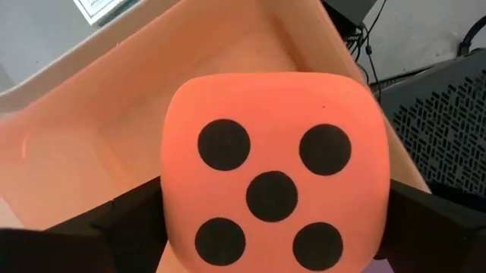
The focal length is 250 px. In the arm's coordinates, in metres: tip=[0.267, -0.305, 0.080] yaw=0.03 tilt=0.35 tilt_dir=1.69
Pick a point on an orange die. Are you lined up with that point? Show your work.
Orange die: at (274, 171)
Where the gripper would land: (267, 179)
Offset right in the image ~ 0.000 m
Offset up in the image ~ 0.009 m
Image right, in the arm's axes = (cos(yaw), sin(yaw)) = (cos(0.03), sin(0.03)) = (1.000, 0.030)
Image up, in the arm's axes = (-sin(yaw), cos(yaw)) = (-0.030, 1.000)
Move = offset right * image right + offset up * image up = 0.000 * (1.000, 0.030) + 0.009 * (-0.030, 1.000) = (0.000, 0.009) m
Target = tip + move = (0.267, -0.305) + (0.000, 0.009) = (0.267, -0.296) m
Length of the move = sqrt(0.000**2 + 0.009**2) = 0.009 m
Lined up (within 0.02 m)? 0.009 < 0.02, so yes
